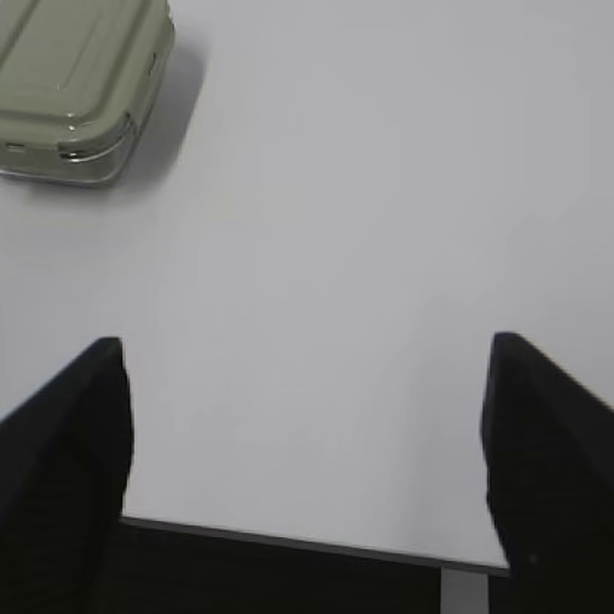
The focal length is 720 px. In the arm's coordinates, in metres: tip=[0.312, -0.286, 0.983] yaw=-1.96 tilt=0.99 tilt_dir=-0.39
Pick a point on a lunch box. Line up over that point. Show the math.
Lunch box: pixel (59, 55)
Spot straight below the gripper: (297, 571)
Offset right in the picture: about -0.127 m
Offset up in the picture: about 0.254 m
Picture right, in the arm's axes = (cos(yaw), sin(yaw)) = (cos(-1.96), sin(-1.96)) = (-0.379, -0.925)
Picture up, in the arm's axes = (-sin(yaw), cos(yaw)) = (0.925, -0.379)
Move = offset right * picture right + offset up * picture up = -0.127 * (-0.379, -0.925) + 0.254 * (0.925, -0.379) = (0.283, 0.021) m
Target = tip + move = (0.312, -0.286) + (0.283, 0.021) = (0.595, -0.265) m
Length of the move = sqrt(0.283^2 + 0.021^2) = 0.284 m
Lined up before moving (within 0.02 m)? 0.284 >= 0.02, so no
